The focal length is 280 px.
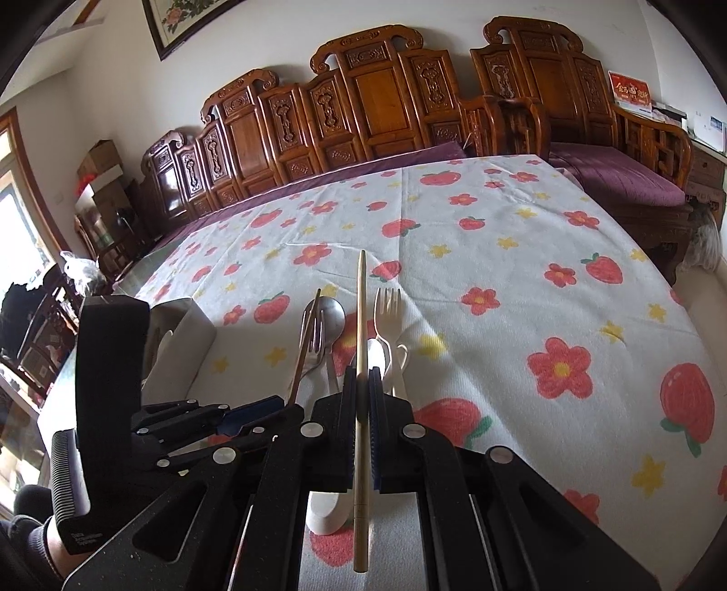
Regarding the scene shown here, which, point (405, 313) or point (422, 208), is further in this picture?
point (422, 208)

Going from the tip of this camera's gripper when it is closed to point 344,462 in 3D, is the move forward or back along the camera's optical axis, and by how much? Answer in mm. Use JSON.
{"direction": "back", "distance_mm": 60}

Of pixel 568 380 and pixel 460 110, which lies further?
pixel 460 110

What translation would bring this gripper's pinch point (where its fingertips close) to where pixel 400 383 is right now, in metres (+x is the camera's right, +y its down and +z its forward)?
(0.027, 0.019, 0.066)

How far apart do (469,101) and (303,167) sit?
0.83m

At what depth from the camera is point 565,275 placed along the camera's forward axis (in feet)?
0.73

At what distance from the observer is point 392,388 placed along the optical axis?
7.60 inches

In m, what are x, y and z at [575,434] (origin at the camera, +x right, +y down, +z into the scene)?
(0.139, 0.083, 0.128)

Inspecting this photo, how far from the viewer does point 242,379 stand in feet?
0.82

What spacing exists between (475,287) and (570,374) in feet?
0.41

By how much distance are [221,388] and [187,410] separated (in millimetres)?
94

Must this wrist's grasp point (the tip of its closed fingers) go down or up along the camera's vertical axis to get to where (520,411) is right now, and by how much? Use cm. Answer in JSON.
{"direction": "down", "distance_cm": 3.3}

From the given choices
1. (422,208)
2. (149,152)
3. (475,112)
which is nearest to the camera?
(422,208)

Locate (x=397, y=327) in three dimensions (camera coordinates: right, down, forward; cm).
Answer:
(3.1, 1.7, 24.0)

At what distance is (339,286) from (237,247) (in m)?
0.30

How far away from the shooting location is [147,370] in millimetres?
302

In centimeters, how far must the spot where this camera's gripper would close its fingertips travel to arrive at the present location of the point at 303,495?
7.5

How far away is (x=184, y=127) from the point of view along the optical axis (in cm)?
118.2

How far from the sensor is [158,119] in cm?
112.8

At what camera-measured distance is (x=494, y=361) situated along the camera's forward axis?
190 millimetres

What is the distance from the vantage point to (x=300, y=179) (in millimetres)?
1240

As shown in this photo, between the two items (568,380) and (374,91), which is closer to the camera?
(568,380)

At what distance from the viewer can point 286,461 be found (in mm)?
64

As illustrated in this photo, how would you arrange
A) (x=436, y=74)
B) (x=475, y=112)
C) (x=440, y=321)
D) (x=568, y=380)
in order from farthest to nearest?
(x=436, y=74) > (x=475, y=112) > (x=440, y=321) > (x=568, y=380)

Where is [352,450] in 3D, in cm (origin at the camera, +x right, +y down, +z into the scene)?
(-0.3, 4.2, 7.4)

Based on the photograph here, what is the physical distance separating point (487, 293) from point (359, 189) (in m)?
0.39

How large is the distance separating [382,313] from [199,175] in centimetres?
165.6
